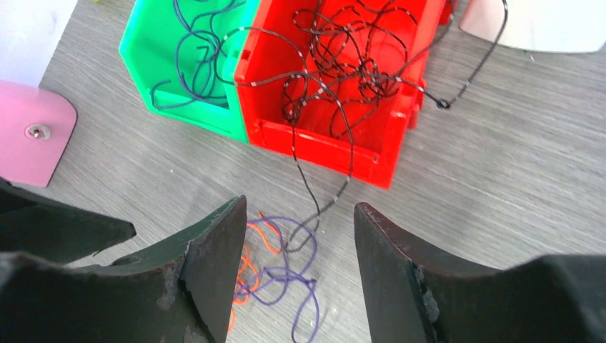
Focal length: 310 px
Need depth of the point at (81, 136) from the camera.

14.8 inches

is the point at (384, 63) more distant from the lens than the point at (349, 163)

yep

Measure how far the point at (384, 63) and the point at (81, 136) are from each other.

14.4 inches

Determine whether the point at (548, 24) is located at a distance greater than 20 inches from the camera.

nope

